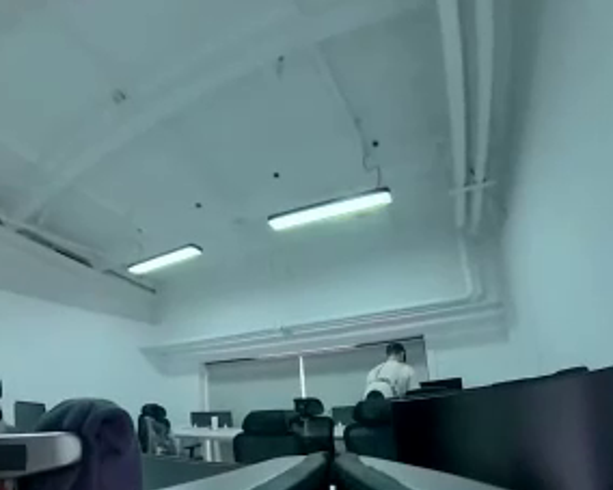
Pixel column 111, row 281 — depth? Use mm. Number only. 4392
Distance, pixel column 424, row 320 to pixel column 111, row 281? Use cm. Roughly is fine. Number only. 428
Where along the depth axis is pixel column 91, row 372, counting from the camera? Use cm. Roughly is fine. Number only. 361
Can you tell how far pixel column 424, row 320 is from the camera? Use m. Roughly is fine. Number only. 3.54
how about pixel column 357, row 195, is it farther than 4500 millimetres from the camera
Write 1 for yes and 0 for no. 0
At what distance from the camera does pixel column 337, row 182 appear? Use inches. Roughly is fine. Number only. 135
